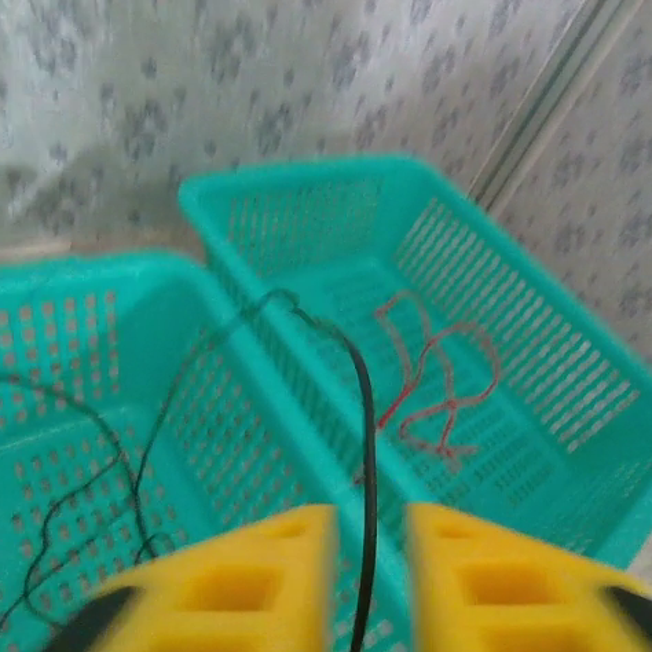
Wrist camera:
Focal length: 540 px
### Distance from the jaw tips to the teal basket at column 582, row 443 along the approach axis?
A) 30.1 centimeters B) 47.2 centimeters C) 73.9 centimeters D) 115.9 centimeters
A) 30.1 centimeters

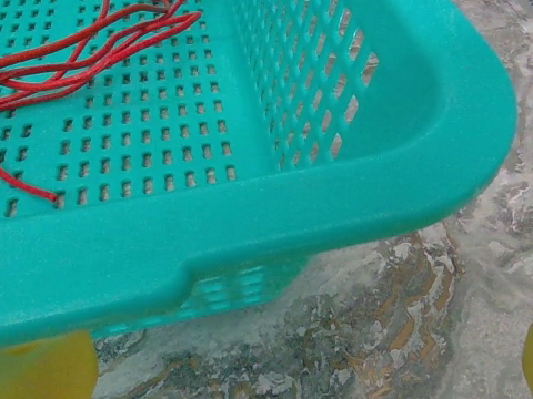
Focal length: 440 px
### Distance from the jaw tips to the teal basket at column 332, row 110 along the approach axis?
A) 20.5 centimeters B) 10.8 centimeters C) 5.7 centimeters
C) 5.7 centimeters

